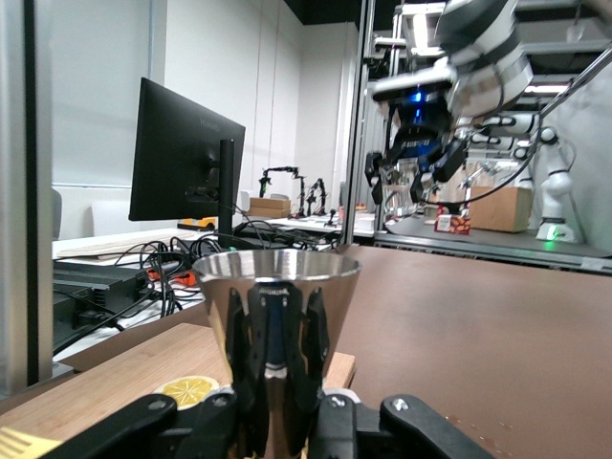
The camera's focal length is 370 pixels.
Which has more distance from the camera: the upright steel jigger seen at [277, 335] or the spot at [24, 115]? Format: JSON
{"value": "spot at [24, 115]"}
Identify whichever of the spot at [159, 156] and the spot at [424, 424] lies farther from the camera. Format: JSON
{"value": "spot at [159, 156]"}
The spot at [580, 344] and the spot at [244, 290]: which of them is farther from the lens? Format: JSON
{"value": "spot at [580, 344]"}
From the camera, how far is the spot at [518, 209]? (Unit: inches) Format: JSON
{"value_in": 105.3}
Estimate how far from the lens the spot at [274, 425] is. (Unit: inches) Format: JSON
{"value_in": 3.9}
